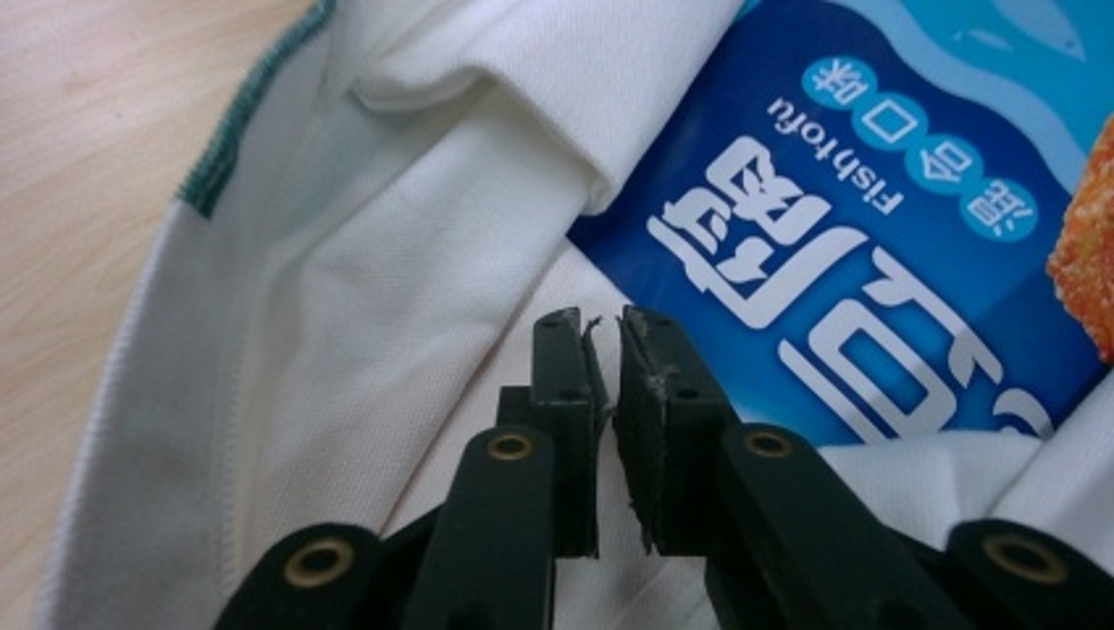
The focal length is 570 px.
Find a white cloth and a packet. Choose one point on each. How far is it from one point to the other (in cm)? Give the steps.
White cloth: at (458, 119), depth ≈ 14.6 cm
Packet: at (834, 219), depth ≈ 13.0 cm
Difference in the image plane ≈ 9.3 cm
Depth difference = 14.6 - 13.0 = 1.6 cm
Total distance = √(difference in the image plane² + depth difference²) = √(9.3² + 1.6²) = 9.4 cm
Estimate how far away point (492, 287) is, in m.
0.123
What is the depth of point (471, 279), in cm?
12.4
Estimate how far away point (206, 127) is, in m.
0.215
